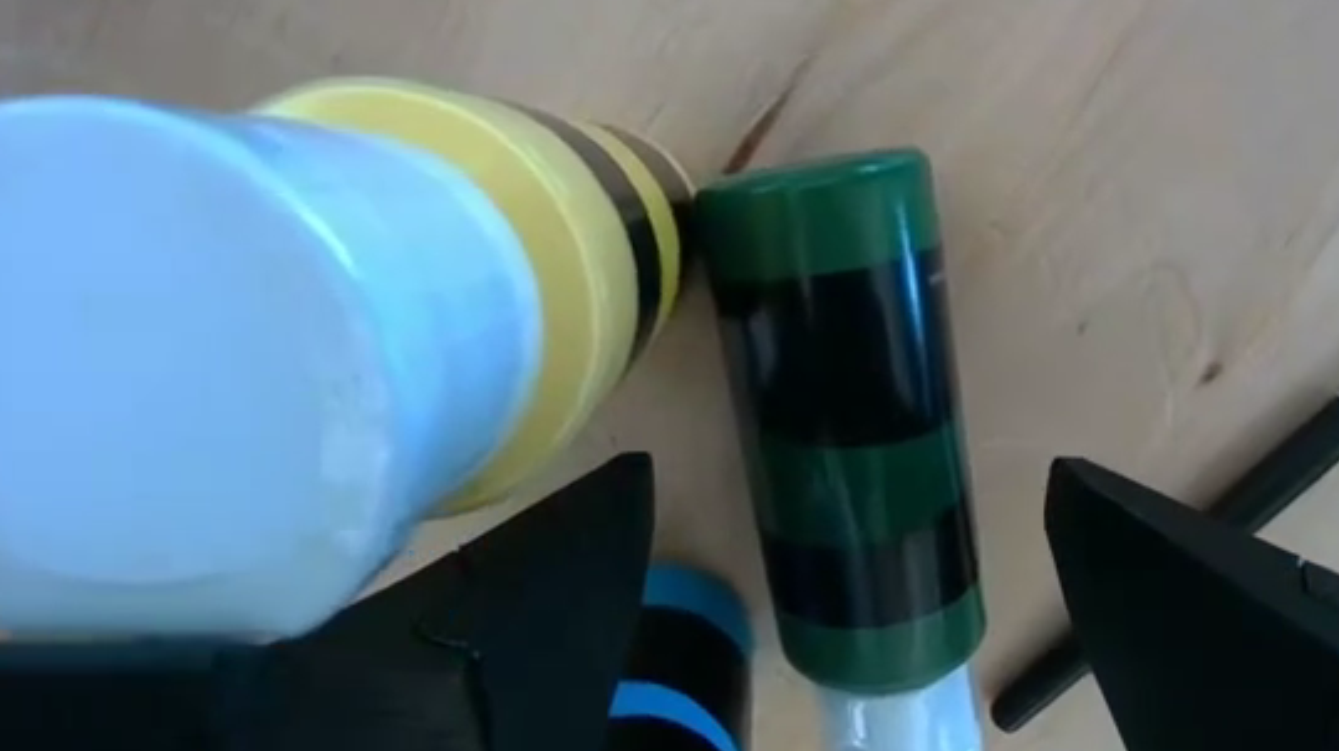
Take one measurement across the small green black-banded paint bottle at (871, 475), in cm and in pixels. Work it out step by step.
Actual size ≈ 3.1 cm
Opposite edges: (749, 494), (965, 462)
Apparent size = √((965 - 749)² + (494 - 462)²) = 218 px
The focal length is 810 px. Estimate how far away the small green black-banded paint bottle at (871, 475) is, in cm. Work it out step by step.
Distance = focal length · actual size / apparent size = 810 · 3.1 / 218 = 11.5 cm
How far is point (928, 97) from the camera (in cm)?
12.6
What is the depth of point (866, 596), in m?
0.11
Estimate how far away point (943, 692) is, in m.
0.12
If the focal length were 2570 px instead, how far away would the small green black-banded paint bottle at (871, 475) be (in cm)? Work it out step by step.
Distance = focal length · actual size / apparent size = 2570 · 3.1 / 218 = 36.5 cm
